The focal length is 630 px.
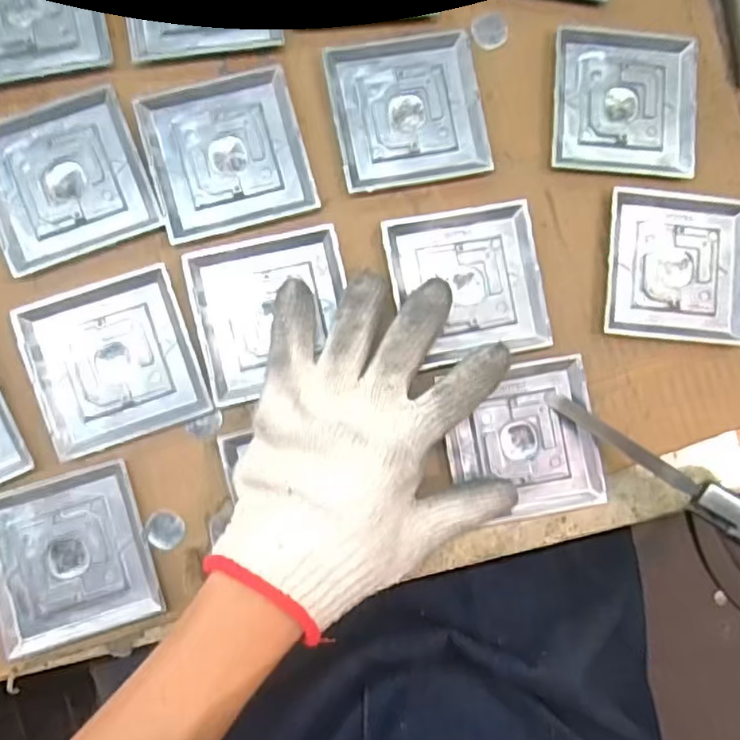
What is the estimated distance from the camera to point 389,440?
0.327 m

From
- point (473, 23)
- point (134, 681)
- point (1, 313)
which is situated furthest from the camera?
point (473, 23)

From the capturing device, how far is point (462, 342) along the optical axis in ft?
1.247

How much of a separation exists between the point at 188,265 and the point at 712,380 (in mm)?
325

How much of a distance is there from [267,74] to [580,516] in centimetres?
32.6

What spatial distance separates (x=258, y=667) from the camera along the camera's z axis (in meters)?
0.295

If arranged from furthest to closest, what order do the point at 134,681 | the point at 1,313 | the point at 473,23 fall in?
1. the point at 473,23
2. the point at 1,313
3. the point at 134,681

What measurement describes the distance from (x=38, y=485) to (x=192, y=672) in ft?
0.488

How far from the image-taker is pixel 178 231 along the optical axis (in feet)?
1.209

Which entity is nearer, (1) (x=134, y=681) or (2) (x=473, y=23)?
(1) (x=134, y=681)

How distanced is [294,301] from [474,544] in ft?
0.587

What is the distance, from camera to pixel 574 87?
39.3cm

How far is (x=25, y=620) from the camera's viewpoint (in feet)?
1.157

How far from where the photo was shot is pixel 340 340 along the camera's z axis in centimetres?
34.6

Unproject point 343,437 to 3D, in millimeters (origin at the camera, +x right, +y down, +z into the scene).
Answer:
(-14, 34, 320)

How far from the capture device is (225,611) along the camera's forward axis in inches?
11.66

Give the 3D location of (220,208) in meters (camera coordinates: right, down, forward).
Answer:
(-0.088, -0.096, 0.373)

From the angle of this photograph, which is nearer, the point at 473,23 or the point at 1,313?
the point at 1,313

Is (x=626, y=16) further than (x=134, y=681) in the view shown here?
Yes

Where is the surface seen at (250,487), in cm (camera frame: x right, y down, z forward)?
(-6.3, 6.2, 33.1)

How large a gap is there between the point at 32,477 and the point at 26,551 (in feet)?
0.135

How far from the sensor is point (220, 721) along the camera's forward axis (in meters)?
0.286

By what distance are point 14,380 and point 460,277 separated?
26.4 cm
